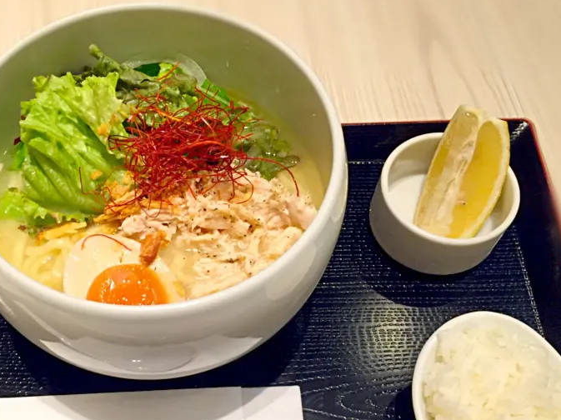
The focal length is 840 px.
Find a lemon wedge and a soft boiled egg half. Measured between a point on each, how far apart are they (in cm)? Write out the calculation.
Lemon wedge: at (465, 175), depth ~ 43.0 cm
Soft boiled egg half: at (117, 273), depth ~ 36.6 cm
Offset in the image plane ~ 18.0 cm
Depth offset = 43.0 - 36.6 = 6.4 cm
Total distance = sqrt(offset in the image plane**2 + depth offset**2) = sqrt(18.0**2 + 6.4**2) = 19.1 cm
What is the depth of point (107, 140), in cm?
41.1
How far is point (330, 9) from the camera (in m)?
0.574
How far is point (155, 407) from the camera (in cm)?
36.8
